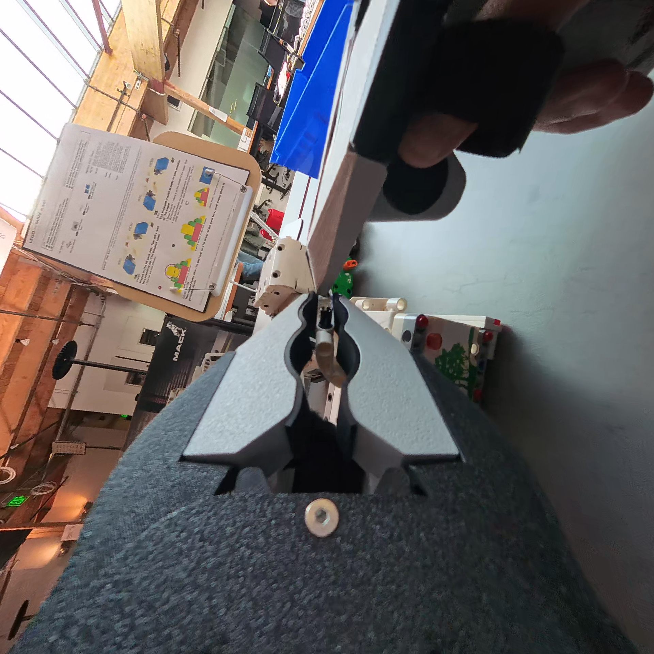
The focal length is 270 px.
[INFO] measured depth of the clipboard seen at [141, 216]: 21.4 inches
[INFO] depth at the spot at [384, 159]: 3.4 inches
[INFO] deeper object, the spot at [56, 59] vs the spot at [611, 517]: the spot at [56, 59]
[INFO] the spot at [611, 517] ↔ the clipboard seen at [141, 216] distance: 27.9 inches
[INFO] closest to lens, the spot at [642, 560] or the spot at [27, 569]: the spot at [642, 560]
